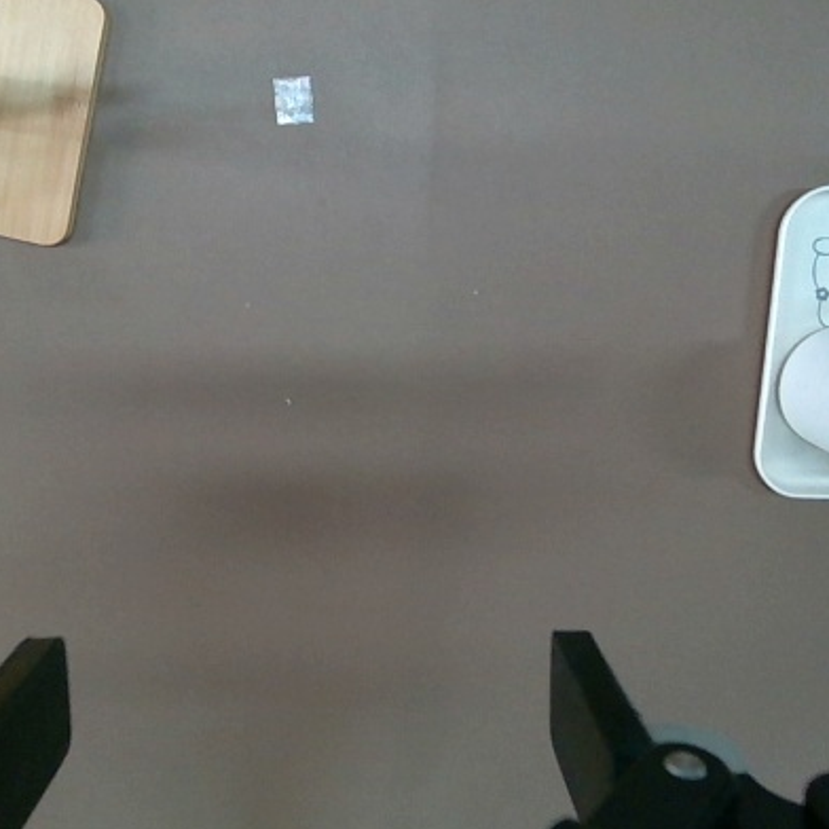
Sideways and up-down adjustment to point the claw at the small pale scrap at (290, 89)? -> Left: 0.040 meters, up: 0.194 meters
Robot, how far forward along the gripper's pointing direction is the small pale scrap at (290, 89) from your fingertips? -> 0.389 meters
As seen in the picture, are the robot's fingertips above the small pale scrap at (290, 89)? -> No
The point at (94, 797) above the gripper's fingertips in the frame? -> No
